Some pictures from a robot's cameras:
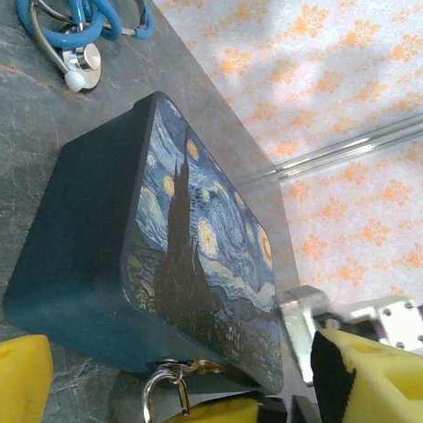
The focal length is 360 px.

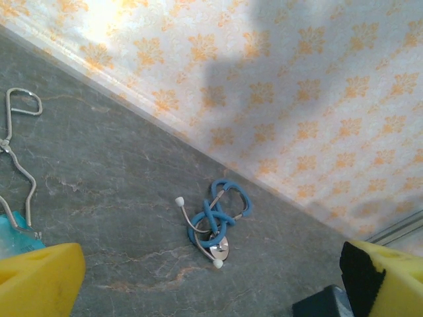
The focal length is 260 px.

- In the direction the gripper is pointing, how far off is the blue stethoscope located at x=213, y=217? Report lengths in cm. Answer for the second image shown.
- ~23.0cm.
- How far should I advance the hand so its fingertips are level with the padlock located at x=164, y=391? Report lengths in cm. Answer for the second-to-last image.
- ~10.0cm.
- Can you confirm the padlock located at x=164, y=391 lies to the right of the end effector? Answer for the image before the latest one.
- No.
